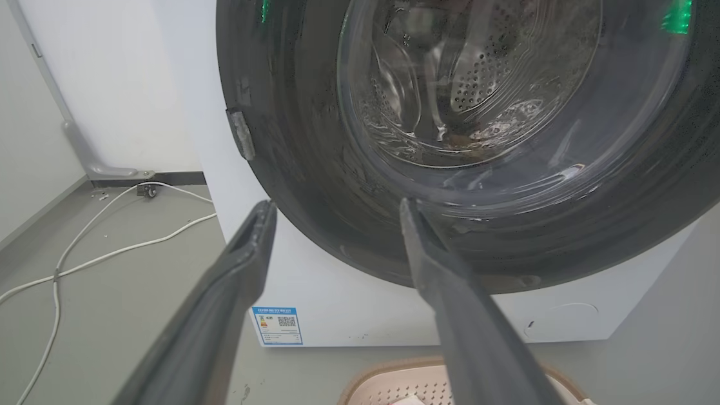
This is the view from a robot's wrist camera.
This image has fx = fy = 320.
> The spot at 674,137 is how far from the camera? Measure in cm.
28.8
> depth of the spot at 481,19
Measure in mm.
295
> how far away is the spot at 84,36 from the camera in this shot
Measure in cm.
77.6
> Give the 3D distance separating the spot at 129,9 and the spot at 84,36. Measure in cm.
16.5
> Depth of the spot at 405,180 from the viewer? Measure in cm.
36.0
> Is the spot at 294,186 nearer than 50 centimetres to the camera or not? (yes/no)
yes
